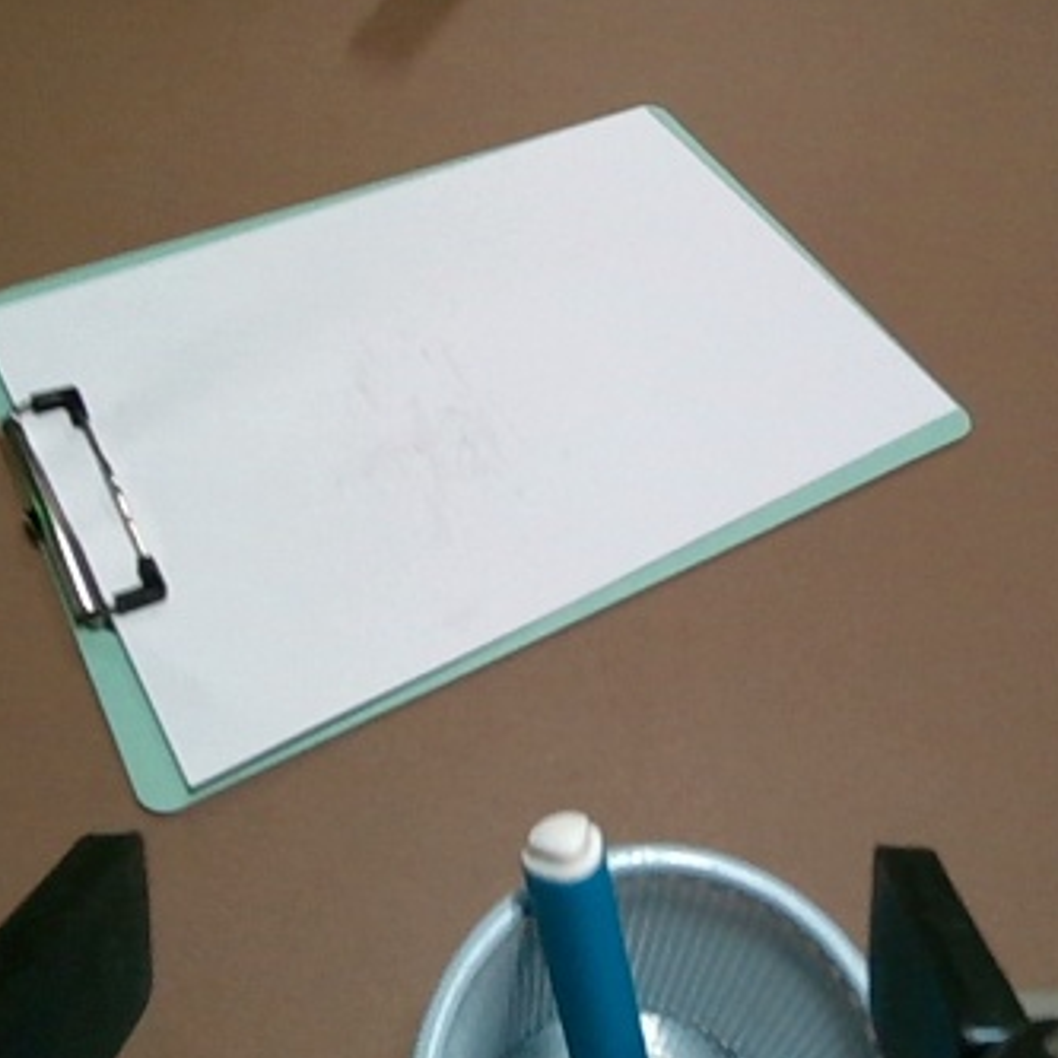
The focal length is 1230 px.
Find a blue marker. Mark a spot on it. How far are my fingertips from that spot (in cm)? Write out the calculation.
Where the fingertips would meet: at (520, 872), depth ~ 16.4 cm
Blue marker: at (602, 1021), depth ~ 23.1 cm
Forward = object depth - fingertip depth = 23.1 - 16.4 = 6.7 cm
Right of the fingertips ~ 1.1 cm
Down from the fingertips ~ 5.3 cm
Distance = sqrt(forward**2 + right**2 + down**2) = sqrt(6.7**2 + 1.1**2 + 5.3**2) = 8.6 cm
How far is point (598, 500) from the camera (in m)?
0.42
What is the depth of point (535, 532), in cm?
40.5
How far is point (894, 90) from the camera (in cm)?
59.8
